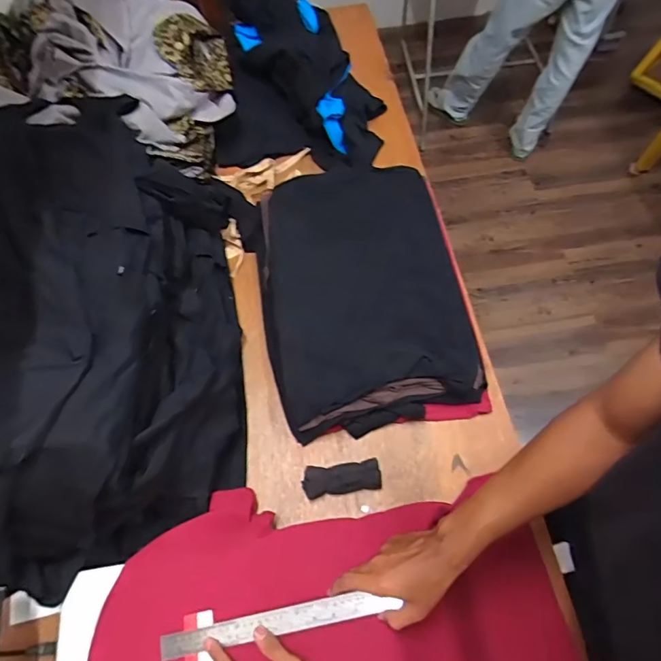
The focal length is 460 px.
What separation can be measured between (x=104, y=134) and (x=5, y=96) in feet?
1.04

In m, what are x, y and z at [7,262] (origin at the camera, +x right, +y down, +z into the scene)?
(-0.427, -0.089, 0.606)

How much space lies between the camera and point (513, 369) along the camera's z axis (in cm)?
168.8

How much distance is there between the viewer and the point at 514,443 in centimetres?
79.1

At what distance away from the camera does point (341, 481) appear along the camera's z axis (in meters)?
0.74

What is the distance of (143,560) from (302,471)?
26.7 centimetres

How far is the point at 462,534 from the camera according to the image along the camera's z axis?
1.763 feet

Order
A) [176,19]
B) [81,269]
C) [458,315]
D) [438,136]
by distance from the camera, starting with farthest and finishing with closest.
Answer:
[438,136] → [176,19] → [458,315] → [81,269]

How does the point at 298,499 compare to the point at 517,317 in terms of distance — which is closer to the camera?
the point at 298,499

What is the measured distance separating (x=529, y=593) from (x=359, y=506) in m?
0.28

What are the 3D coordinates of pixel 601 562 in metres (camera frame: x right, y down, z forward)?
(0.275, 0.235, 0.466)

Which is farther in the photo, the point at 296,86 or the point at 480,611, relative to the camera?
the point at 296,86

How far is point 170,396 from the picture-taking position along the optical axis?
0.67m

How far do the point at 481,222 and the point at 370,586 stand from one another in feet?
5.68

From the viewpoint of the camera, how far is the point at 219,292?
34.38 inches

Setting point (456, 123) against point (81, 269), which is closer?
point (81, 269)

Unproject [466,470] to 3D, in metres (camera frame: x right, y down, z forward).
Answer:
(0.227, 0.234, 0.765)

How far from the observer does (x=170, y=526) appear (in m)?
0.72

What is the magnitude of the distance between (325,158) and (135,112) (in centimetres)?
40.5

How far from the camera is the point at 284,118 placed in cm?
111.1

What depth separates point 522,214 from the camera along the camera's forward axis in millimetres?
2007

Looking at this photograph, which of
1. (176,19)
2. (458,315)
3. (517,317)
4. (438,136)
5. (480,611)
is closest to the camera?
(480,611)

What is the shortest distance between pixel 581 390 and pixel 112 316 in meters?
1.60
